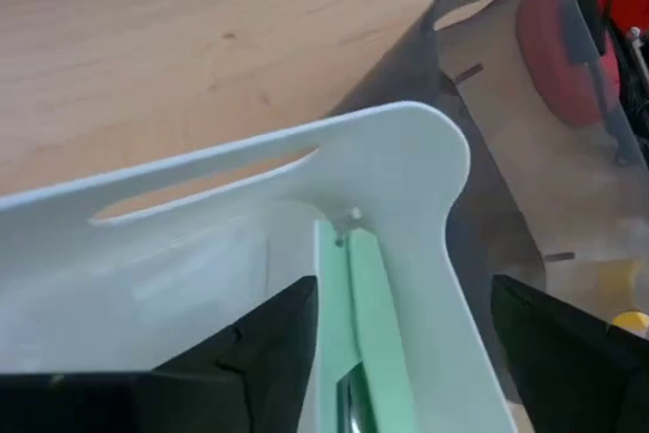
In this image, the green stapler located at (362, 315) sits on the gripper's left.
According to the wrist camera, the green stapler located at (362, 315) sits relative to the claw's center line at 1.0 centimetres down.
